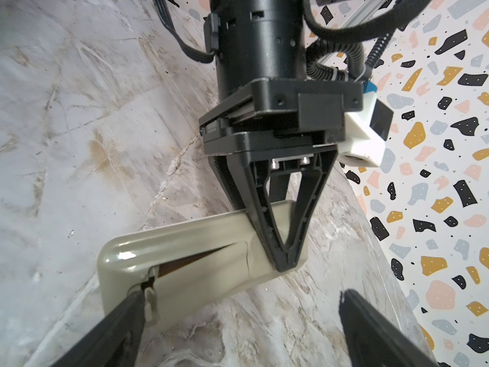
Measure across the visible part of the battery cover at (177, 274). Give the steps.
Actual span: about 9.1 cm
Opposite edges: (101, 293), (267, 254)
Apparent span = sqrt((267 - 101)^2 + (293 - 254)^2) = 171 px
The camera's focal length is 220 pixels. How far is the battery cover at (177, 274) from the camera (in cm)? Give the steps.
Depth = focal length * actual span / apparent span = 220 * 9.1 / 171 = 11.7 cm
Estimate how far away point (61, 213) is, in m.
0.168
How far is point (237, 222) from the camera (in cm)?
13.4
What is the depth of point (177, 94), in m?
0.318
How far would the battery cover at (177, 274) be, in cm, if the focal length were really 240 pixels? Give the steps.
Depth = focal length * actual span / apparent span = 240 * 9.1 / 171 = 12.8 cm
